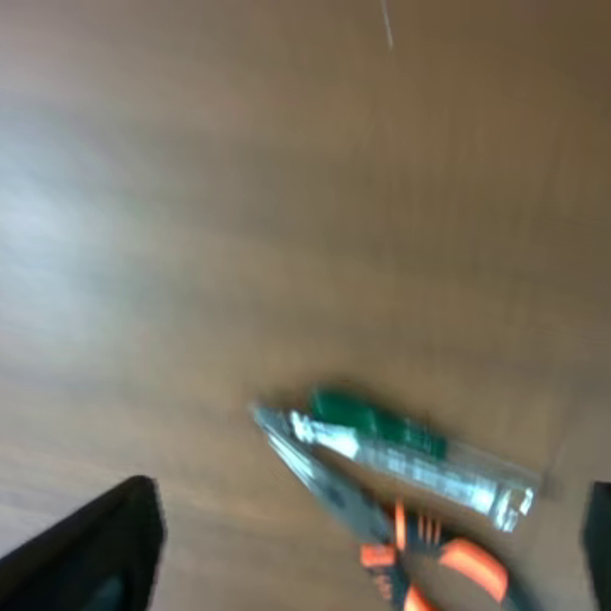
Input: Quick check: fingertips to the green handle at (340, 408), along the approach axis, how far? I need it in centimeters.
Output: 16.1 cm
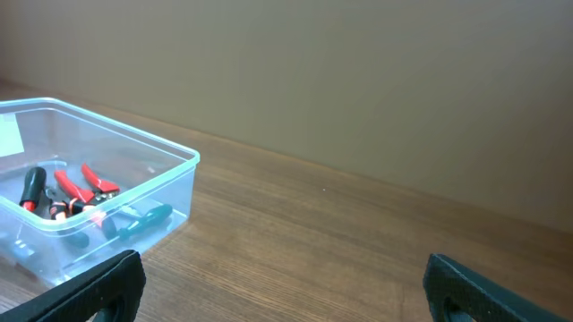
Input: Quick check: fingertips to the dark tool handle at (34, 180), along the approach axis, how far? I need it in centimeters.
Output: 25.4 cm
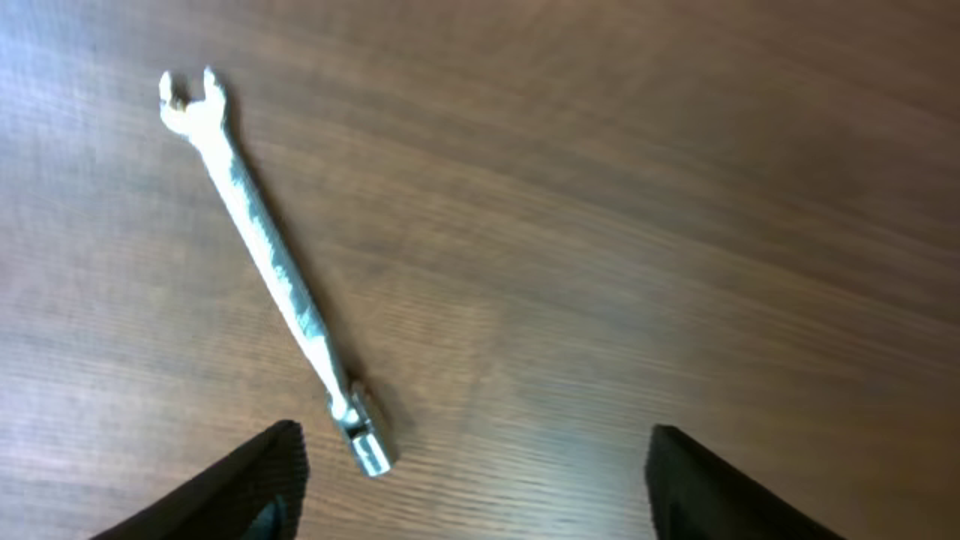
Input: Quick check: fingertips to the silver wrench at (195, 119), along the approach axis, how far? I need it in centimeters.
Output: 9.2 cm
